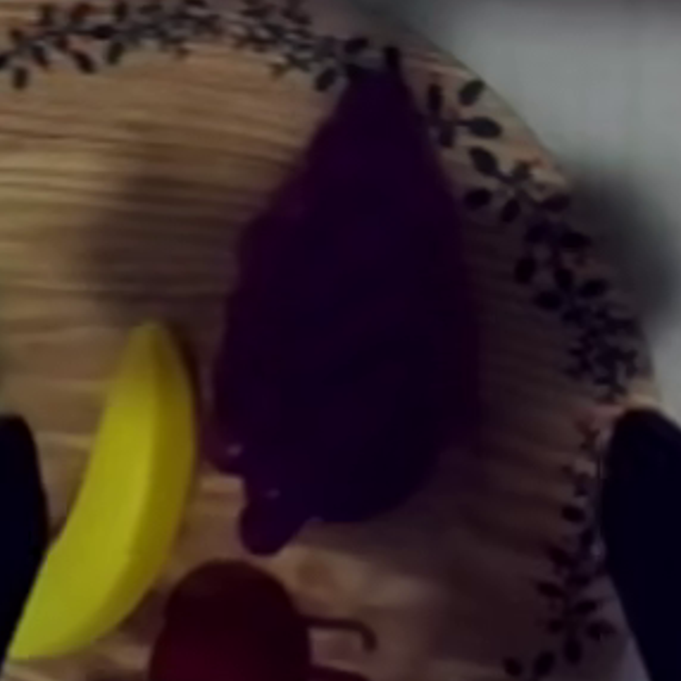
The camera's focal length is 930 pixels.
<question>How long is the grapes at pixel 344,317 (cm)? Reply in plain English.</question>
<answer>The physical length of the grapes at pixel 344,317 comes to roughly 9.8 cm.</answer>
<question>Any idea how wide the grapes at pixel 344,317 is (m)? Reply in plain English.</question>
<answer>The grapes at pixel 344,317 is approximately 0.060 m in width.</answer>
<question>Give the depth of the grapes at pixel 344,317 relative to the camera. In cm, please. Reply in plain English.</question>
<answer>The grapes at pixel 344,317 has a depth from the camera of 21.4 cm.</answer>
